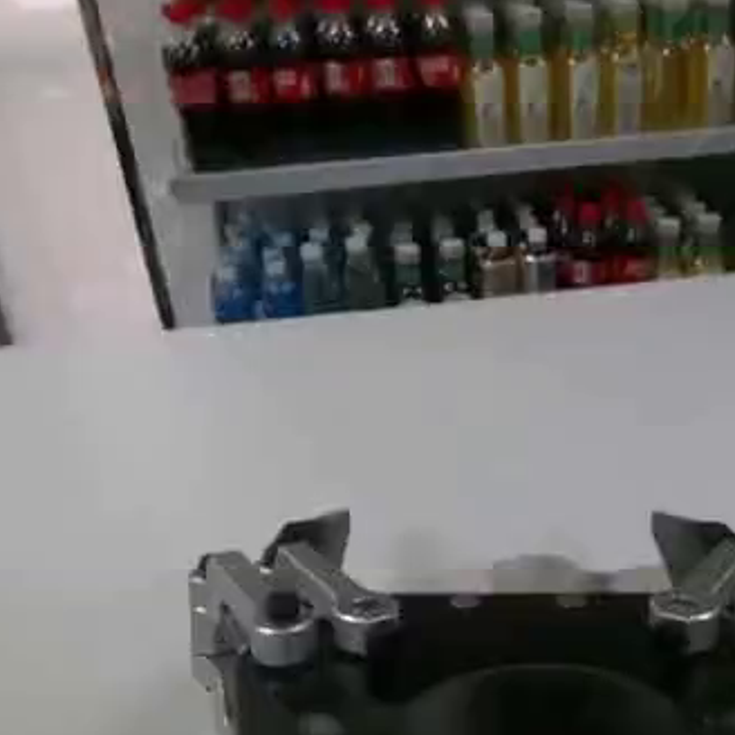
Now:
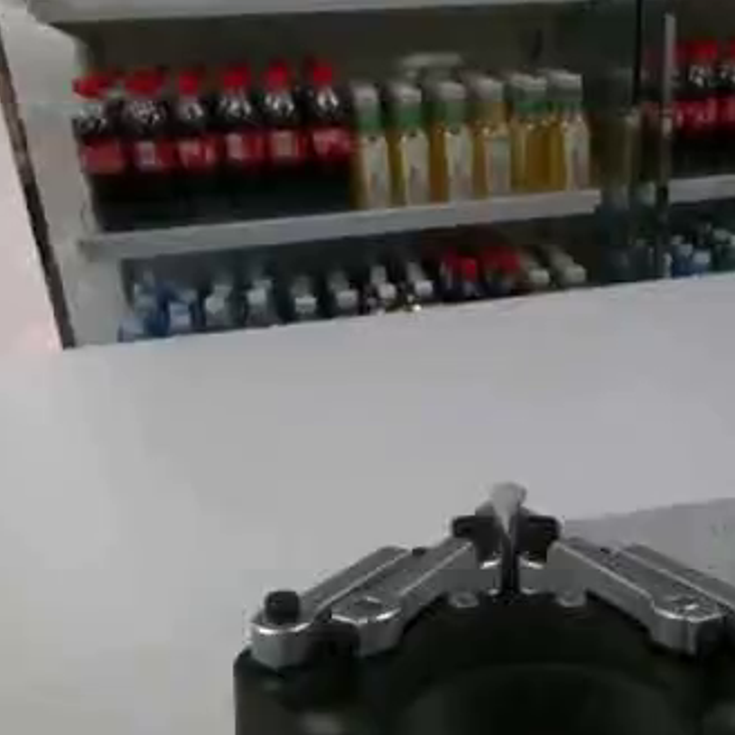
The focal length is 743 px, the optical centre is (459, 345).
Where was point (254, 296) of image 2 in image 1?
[352, 243]
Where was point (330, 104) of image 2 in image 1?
[439, 27]
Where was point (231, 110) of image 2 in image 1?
[330, 36]
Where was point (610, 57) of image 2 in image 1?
out of view
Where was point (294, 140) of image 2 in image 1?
[399, 68]
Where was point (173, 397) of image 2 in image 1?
[260, 416]
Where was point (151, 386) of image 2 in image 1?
[233, 396]
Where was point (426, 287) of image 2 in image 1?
[540, 236]
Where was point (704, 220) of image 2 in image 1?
out of view
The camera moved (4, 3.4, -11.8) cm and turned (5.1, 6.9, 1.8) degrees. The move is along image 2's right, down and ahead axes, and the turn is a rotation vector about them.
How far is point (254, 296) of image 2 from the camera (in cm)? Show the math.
In image 1: (352, 243)
Lens distortion: small
With the camera's turn undone = (352, 243) rotated by (-5.1, -6.9, -1.8) degrees = (258, 313)
Parallax in y = 313 - 296 = 17 px
Pixels from centre = 313 - 345 = -32 px
Depth = (focal length * move down - pixels from centre * move ahead) / parallax = (743 * 3.4 - (-32) * (-11.8)) / 17 = (2526.2 - 377.6) / 17 = 2148.6 / 17 = 126.4 cm
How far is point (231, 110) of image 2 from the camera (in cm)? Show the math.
In image 1: (330, 36)
Lens distortion: small
With the camera's turn undone = (330, 36) rotated by (-5.1, -6.9, -1.8) degrees = (232, 109)
Parallax in x = 232 - 231 = 1 px, too small to triangulate
Depth: about 119.2 cm
